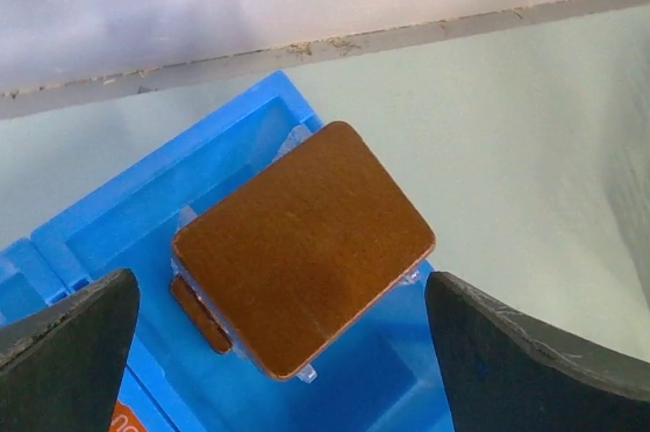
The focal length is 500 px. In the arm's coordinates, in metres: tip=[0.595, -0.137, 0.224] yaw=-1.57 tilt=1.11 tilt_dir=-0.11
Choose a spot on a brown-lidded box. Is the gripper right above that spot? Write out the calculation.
Brown-lidded box: pixel (302, 247)
Where the gripper would land: (270, 289)
Gap right in the image ≈ 0.011 m
Gap up in the image ≈ 0.014 m
Image right, in the arm's axes = (cos(yaw), sin(yaw)) = (cos(-1.57), sin(-1.57)) = (0.001, -1.000)
Image up, in the arm's axes = (-sin(yaw), cos(yaw)) = (1.000, 0.001)
Move = gap right × image right + gap up × image up = 0.011 × (0.001, -1.000) + 0.014 × (1.000, 0.001) = (0.014, -0.011) m
Target = tip + move = (0.595, -0.137) + (0.014, -0.011) = (0.609, -0.148) m
Distance to move = √(0.014² + (-0.011)²) = 0.018 m
Lined up (within 0.02 m)? 0.018 < 0.02, so yes
